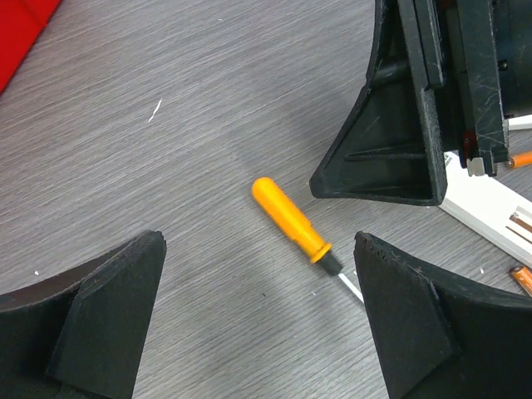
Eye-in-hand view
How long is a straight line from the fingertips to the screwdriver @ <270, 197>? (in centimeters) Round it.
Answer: ~9 centimeters.
